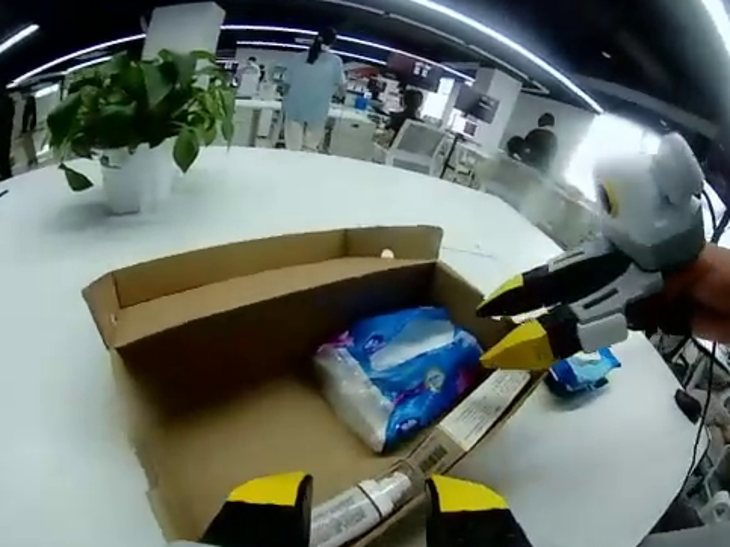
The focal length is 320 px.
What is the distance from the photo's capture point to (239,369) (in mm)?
219

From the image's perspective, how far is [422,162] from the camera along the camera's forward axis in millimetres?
2653

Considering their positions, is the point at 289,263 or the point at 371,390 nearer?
the point at 371,390

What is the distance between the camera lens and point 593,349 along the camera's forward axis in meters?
0.149

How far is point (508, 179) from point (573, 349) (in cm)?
265.4

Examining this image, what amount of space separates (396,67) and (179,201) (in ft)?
9.495

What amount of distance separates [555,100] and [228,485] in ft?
20.075

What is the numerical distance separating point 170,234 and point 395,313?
355 millimetres

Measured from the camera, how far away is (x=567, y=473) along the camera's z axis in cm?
22.4

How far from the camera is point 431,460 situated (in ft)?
0.610

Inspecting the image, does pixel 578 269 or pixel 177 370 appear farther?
pixel 578 269

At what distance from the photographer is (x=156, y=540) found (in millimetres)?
114

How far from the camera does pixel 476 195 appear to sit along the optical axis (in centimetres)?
110.5

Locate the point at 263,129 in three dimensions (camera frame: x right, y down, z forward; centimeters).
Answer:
(-104.2, -155.3, 299.6)

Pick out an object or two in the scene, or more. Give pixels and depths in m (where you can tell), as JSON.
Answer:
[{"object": "blue wipes pack", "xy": [582, 372], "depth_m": 0.304}, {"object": "white tube", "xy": [355, 503], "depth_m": 0.152}, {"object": "soft blue-and-white pack", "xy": [401, 367], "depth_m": 0.230}, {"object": "potted plant", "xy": [136, 103]}, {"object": "open cardboard shoe box", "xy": [250, 292]}]

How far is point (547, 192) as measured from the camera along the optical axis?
137.30 inches

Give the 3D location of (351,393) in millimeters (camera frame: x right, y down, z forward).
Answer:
(-10, 89, 226)

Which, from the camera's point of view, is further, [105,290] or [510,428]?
[510,428]
